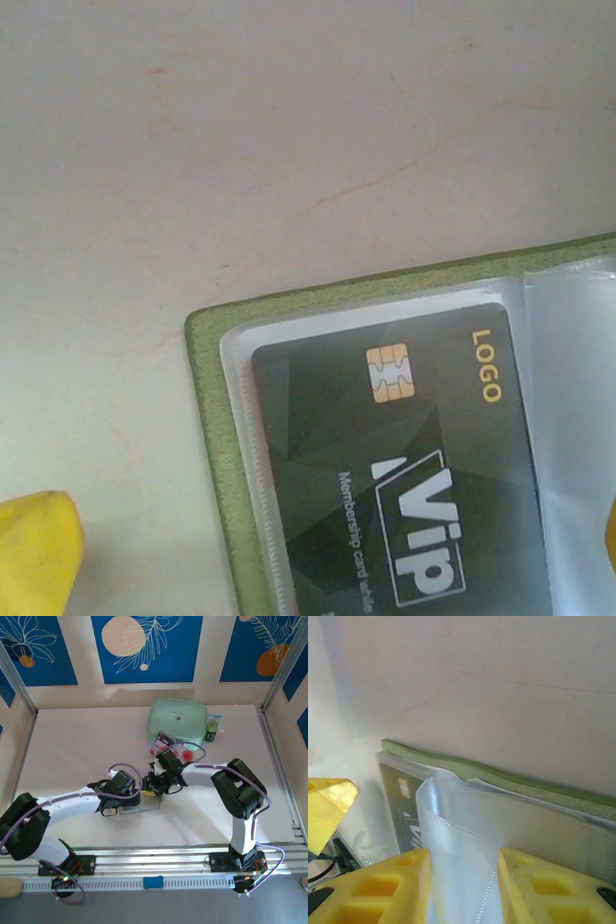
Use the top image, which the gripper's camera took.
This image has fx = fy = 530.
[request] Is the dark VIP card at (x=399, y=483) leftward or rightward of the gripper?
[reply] The answer is right.
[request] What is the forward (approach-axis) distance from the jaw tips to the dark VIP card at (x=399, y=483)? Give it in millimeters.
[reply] Around 17 millimeters to go.
